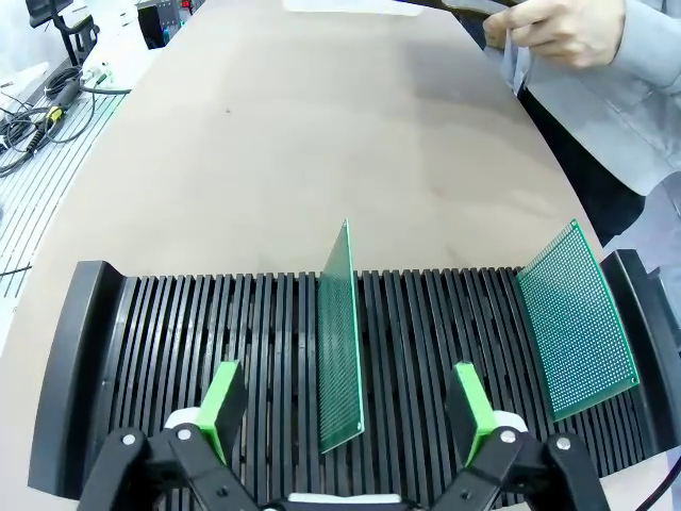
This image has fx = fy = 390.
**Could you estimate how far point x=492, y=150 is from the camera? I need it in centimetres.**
40.8 centimetres.

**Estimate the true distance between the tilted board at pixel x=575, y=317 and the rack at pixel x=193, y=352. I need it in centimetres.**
25.9 centimetres.

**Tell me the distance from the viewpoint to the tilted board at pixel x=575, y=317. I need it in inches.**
8.6 inches.

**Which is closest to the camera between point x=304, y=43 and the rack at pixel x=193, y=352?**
The rack at pixel x=193, y=352.

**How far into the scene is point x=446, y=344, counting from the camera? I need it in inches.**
10.0 inches.

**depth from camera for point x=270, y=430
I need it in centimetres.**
22.2 centimetres.

